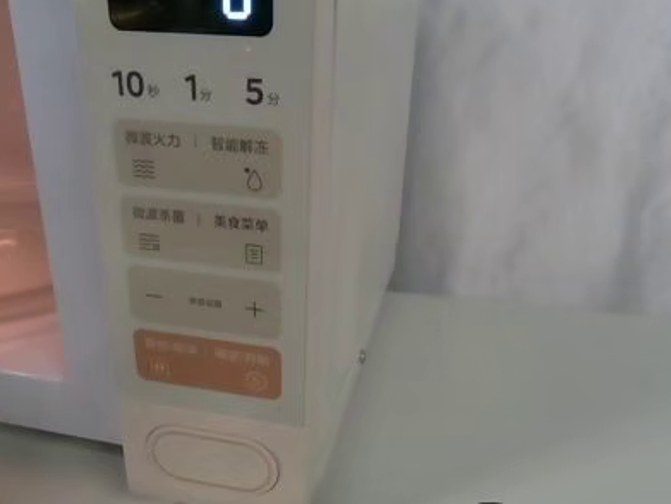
Estimate the distance that separates the surface at (467, 93) and the button located at (211, 462). Reply in plain English. Answer: Close to 0.375 meters.
Depth of the button located at (211, 462) from the viewer? Reply in plain English. Answer: That's 0.270 meters.
Given 0.16 meters, is the surface at (74, 165) nearer the camera than that? Answer yes or no. Answer: No.
how far away is the surface at (519, 299) from the camera in this shot
Reply in plain English. Answer: Looks like 0.592 meters.
Is the surface at (146, 76) further away from the camera than the surface at (453, 357)? Answer yes or no. Answer: No.
